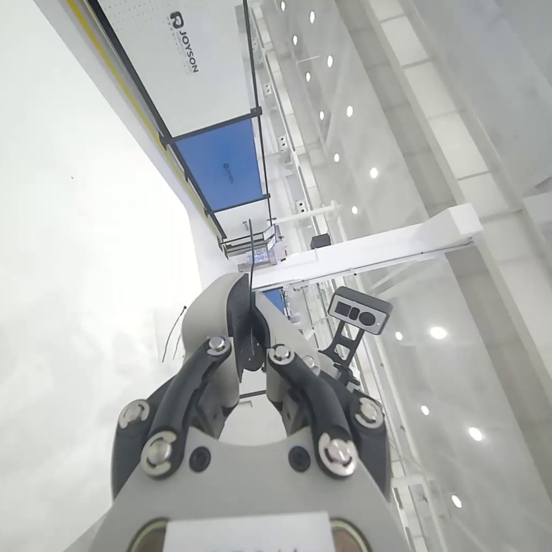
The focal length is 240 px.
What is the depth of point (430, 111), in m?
2.79
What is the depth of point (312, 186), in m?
4.97
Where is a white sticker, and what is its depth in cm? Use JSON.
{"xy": [285, 531], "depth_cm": 4.7}
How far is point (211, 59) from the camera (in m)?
1.84
